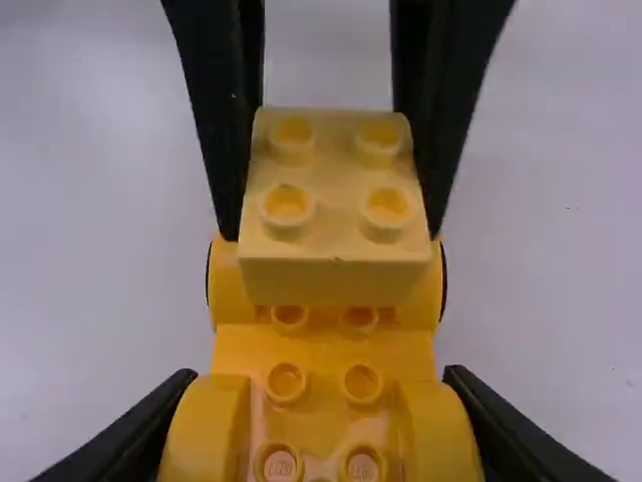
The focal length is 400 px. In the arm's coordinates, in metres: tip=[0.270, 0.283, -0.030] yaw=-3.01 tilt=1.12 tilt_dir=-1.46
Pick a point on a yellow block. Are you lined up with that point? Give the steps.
Yellow block: pixel (335, 226)
Spot straight below the gripper: (325, 390)
Offset right in the picture ≈ 0.001 m
Offset up in the picture ≈ 0.013 m
Picture right, in the arm's axes = (cos(yaw), sin(yaw)) = (cos(-3.01), sin(-3.01)) = (-0.991, -0.131)
Picture up, in the arm's axes = (-sin(yaw), cos(yaw)) = (0.131, -0.991)
Move = offset right * picture right + offset up * picture up = 0.001 * (-0.991, -0.131) + 0.013 * (0.131, -0.991) = (0.001, -0.013) m
New position = tip + move = (0.270, 0.283) + (0.001, -0.013) = (0.271, 0.270) m
Length of the move = sqrt(0.001^2 + (-0.013)^2) = 0.013 m
Lined up (within 0.02 m)? 0.013 < 0.02, so yes
